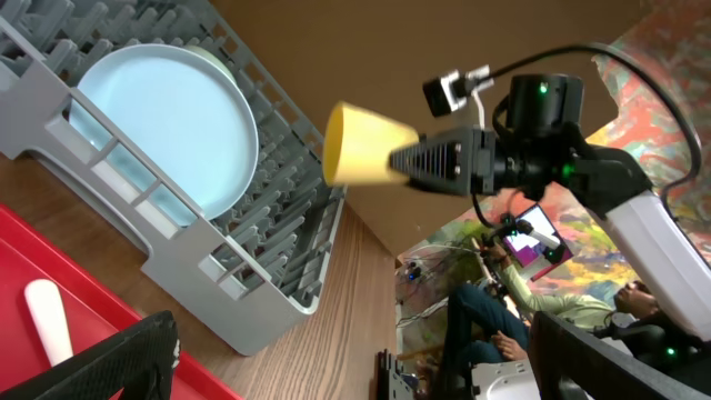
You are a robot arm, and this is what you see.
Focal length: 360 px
Lining my fingers up with the red tray at <100, 315> takes a sideways move of 9.0 in to the left.
Only counting the approach direction, the red tray at <100, 315> is forward of the fingertip plane by 6.7 in.
